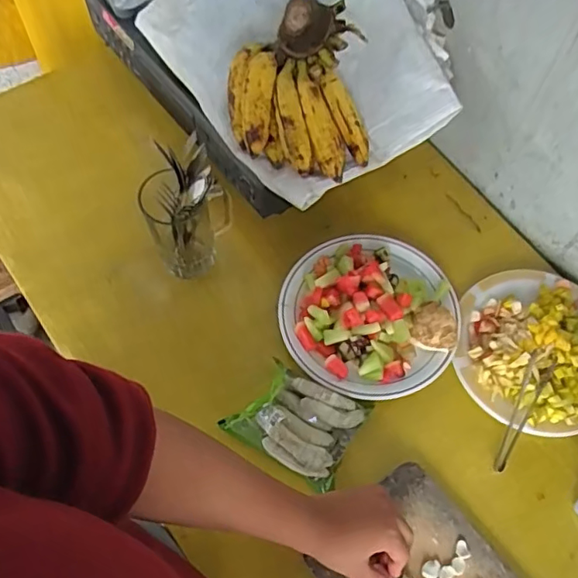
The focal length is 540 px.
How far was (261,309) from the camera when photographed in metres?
0.707

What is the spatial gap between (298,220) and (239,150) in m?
0.128

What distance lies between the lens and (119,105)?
849mm

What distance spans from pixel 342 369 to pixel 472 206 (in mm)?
325

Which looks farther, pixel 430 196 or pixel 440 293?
pixel 430 196

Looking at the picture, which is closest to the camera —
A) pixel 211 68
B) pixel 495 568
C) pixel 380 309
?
pixel 495 568

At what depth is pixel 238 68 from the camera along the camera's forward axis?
679mm

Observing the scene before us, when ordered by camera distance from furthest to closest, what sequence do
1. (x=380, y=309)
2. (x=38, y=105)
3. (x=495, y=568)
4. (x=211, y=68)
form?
(x=38, y=105)
(x=211, y=68)
(x=380, y=309)
(x=495, y=568)

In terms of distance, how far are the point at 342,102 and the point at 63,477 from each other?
54.9cm

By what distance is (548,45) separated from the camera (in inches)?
24.15

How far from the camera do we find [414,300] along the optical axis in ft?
2.213

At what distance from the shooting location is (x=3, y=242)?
0.732m

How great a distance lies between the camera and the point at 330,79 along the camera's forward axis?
0.680 m

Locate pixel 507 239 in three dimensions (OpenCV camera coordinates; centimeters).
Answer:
(30.6, -6.4, 76.9)

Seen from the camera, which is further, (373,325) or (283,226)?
(283,226)

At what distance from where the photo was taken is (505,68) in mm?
677

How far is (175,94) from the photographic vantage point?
30.70 inches

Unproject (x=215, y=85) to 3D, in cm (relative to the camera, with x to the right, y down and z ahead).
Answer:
(-9.0, -24.6, 72.0)

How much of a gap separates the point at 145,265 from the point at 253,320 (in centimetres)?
15.8

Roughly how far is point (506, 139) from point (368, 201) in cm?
19.3

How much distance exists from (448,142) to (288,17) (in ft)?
0.956

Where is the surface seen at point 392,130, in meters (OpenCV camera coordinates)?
(0.128, -0.188, 0.698)

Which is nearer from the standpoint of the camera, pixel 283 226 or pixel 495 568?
pixel 495 568
